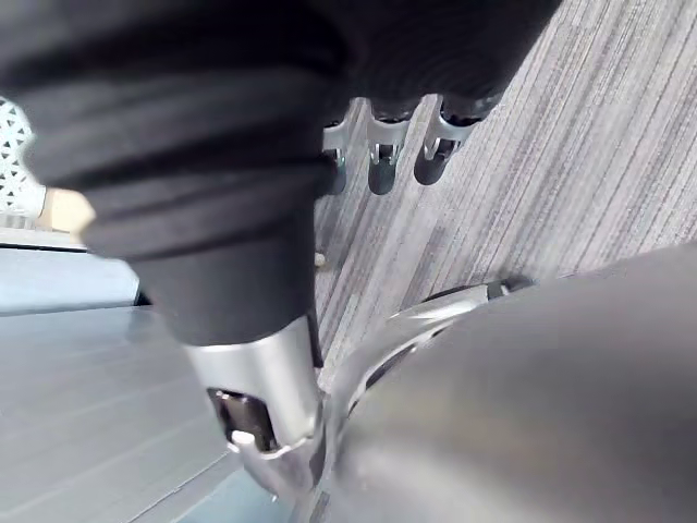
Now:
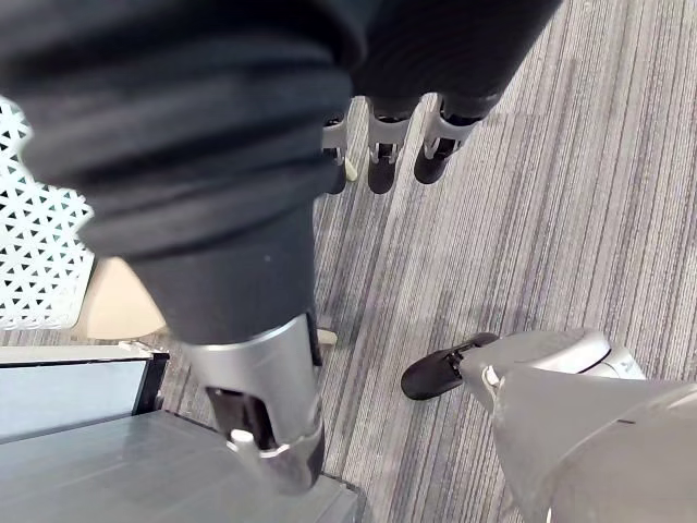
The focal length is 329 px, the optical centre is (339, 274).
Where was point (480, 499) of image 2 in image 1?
hidden
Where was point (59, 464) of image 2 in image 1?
[59, 340]
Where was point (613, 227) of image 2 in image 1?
[634, 177]
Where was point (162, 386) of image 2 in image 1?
hidden
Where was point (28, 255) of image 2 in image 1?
out of view
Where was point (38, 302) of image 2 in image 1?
[0, 188]
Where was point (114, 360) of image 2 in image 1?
hidden
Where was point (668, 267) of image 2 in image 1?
[680, 229]
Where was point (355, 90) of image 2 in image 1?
on the gripper
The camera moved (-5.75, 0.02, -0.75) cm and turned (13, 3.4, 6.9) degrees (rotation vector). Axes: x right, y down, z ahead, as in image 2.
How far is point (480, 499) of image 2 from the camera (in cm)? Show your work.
Match in image 1: hidden, so can't triangulate
Estimated depth ≈ 52.0 cm
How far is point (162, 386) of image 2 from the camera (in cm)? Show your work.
Match in image 1: hidden, so can't triangulate
Estimated depth ≈ 74.5 cm
